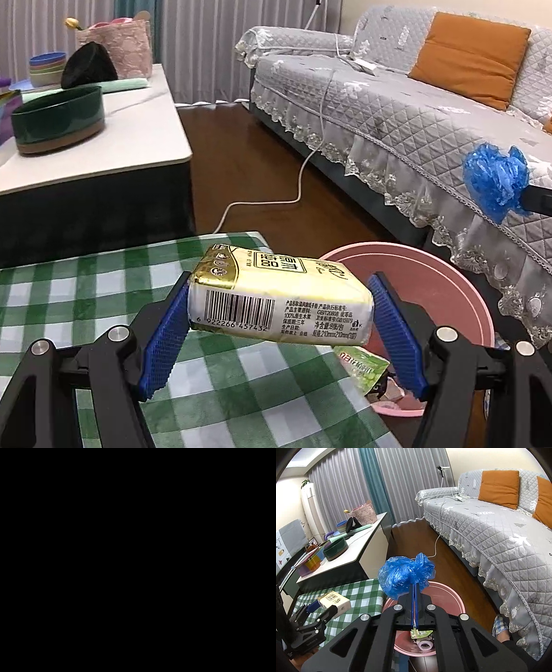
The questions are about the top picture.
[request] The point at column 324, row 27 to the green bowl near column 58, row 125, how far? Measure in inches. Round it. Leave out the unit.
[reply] 85
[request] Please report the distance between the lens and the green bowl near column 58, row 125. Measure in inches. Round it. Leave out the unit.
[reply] 10
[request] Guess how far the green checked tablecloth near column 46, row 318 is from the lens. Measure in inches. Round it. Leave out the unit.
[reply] 8
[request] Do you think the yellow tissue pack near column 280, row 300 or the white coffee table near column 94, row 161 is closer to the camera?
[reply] yellow tissue pack
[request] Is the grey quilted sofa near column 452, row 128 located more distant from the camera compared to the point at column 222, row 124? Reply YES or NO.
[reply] NO
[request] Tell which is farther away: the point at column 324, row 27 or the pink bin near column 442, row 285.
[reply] point at column 324, row 27
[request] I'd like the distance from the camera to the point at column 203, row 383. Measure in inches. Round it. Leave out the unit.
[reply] 8
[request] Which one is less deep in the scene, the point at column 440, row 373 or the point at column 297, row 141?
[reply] point at column 440, row 373
